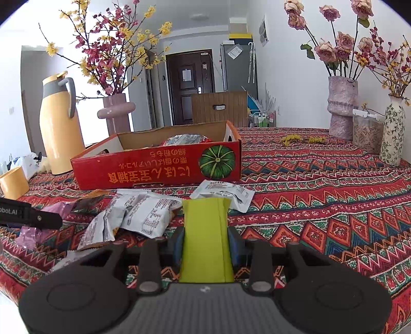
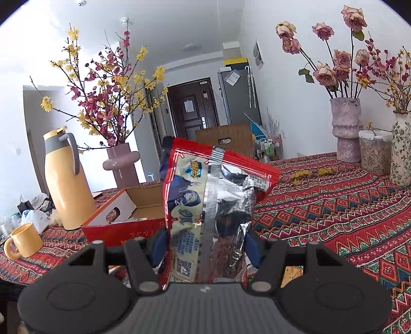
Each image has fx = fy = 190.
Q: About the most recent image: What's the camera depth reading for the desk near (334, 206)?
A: About 33.5 cm
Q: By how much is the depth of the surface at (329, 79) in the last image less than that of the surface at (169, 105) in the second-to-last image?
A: 404.8 cm
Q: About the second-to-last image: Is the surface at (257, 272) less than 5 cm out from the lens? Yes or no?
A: No
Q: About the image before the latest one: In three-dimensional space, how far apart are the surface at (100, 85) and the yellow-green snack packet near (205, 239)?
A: About 67.2 cm
